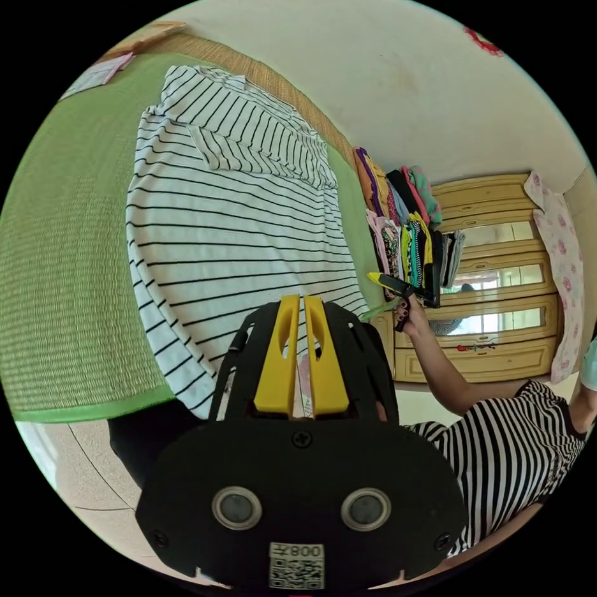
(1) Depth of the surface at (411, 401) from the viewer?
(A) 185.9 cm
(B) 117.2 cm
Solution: (A) 185.9 cm
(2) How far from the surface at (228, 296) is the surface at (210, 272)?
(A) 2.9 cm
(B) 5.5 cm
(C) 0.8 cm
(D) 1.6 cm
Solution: (B) 5.5 cm
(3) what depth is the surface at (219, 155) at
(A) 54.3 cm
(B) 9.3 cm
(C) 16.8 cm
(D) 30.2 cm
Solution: (D) 30.2 cm
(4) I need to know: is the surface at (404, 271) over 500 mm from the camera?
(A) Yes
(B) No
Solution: (A) Yes
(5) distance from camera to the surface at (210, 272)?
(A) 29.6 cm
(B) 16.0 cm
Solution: (A) 29.6 cm
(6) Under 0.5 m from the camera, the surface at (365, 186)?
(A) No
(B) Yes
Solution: (A) No
